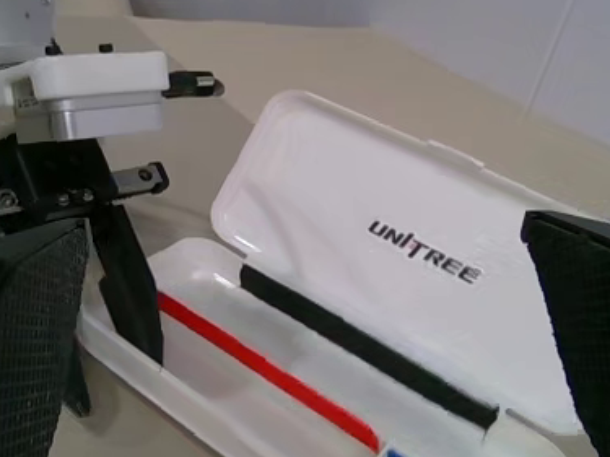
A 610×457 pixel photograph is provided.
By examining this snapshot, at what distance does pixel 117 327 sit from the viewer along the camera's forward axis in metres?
0.26

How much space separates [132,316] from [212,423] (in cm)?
5.6

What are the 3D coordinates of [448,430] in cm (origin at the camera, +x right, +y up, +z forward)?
(6.0, -8.5, 28.1)

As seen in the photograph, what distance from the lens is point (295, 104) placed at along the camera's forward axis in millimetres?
321

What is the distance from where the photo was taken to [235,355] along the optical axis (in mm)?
286

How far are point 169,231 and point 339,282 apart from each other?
0.393 ft

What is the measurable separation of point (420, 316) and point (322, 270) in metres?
0.05

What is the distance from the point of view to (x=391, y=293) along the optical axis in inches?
11.54

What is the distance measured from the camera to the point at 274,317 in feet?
1.04

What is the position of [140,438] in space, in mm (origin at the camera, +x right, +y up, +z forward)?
(-63, -80, 245)

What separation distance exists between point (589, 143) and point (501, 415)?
20.23 inches

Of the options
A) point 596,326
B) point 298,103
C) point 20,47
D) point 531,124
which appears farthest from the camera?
point 531,124

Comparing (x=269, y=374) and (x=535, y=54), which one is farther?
(x=535, y=54)

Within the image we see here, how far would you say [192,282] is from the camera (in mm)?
329

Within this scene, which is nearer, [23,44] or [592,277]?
[592,277]

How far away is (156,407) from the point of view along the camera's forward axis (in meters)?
0.26

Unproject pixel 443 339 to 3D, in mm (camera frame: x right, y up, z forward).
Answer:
(59, -47, 284)

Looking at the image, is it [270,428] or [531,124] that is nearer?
[270,428]

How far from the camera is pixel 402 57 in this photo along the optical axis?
0.84 m

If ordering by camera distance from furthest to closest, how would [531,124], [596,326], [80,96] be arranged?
[531,124], [80,96], [596,326]

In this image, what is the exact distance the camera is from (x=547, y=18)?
73.5cm

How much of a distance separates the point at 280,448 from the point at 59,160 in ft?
0.48

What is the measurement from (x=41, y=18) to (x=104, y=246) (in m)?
0.10
